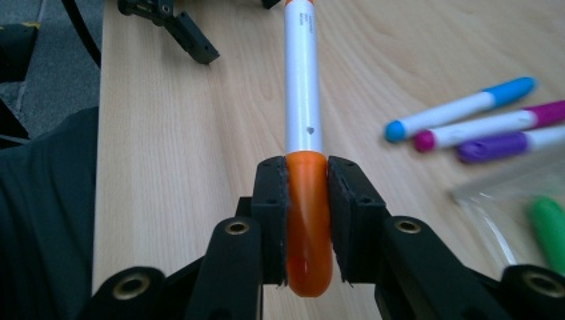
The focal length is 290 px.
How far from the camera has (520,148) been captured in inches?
7.81

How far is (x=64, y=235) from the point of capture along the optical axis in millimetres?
234

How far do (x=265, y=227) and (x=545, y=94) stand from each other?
28.9cm

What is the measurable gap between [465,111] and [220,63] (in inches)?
7.69

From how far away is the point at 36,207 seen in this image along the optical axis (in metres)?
0.241

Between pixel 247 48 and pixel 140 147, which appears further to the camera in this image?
pixel 247 48

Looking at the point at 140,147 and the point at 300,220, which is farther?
the point at 140,147

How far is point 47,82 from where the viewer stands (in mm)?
1063

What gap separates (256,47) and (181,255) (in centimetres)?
18.2

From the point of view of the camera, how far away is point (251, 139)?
0.681 feet

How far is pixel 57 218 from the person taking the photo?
0.239m

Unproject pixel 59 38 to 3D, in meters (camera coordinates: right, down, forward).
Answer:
(-0.915, -0.503, 1.182)

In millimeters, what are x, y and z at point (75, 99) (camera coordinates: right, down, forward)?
(-741, -219, 1032)

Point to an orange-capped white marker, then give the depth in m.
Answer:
(304, 100), 0.123 m

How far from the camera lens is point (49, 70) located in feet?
3.585

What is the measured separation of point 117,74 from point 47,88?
1106 mm

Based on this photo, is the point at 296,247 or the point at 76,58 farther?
the point at 76,58

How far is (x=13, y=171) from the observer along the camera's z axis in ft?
0.832
